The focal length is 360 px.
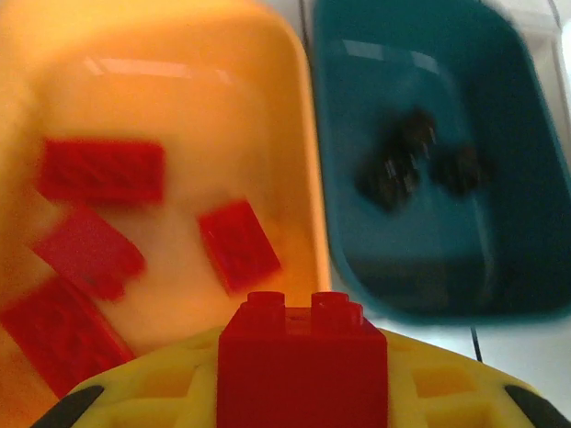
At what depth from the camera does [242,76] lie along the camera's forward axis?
260 millimetres

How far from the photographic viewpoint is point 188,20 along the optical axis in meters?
0.226

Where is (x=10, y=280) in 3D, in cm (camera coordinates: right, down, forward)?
(-14.0, 3.4, 18.4)

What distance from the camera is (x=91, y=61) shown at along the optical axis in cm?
23.6

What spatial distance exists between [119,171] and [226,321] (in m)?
0.105

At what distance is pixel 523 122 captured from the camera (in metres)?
0.255

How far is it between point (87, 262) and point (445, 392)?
0.555ft

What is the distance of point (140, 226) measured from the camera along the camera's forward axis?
0.713 ft

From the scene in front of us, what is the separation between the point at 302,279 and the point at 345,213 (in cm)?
8.2

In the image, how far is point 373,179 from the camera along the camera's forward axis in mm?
247

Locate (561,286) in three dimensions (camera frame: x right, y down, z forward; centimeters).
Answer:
(16.2, 4.2, 21.1)

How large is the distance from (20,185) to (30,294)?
6.1cm

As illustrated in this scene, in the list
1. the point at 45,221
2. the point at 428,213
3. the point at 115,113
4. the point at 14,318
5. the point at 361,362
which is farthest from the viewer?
the point at 428,213

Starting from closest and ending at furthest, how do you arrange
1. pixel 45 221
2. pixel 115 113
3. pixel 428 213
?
pixel 45 221 < pixel 115 113 < pixel 428 213

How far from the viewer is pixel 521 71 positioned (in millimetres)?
259

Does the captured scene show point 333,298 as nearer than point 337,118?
Yes

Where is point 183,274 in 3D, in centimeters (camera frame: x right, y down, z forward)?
(-6.0, 3.5, 21.4)

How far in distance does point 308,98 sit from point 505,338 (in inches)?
8.39

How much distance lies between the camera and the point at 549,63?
10.79 inches

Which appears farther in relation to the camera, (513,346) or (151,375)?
(513,346)

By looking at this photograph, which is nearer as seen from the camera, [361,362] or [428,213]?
[361,362]

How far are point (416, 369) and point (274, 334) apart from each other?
0.029 m

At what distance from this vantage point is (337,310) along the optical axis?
0.063 metres
